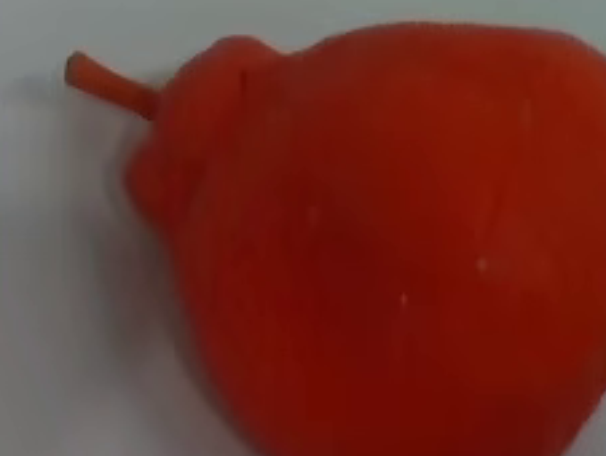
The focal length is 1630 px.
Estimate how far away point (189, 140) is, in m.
0.267
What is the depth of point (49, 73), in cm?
29.4
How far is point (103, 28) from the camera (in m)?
0.302
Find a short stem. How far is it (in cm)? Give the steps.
Location: (84, 71)
Edges: (68, 65), (157, 109)
Span in the image = √((157 − 68)² + (109 − 65)²) = 99 px
Actual span ≈ 1.7 cm
Distance = focal length × actual span / span in the image = 1630 × 1.7 / 99 = 28.0 cm
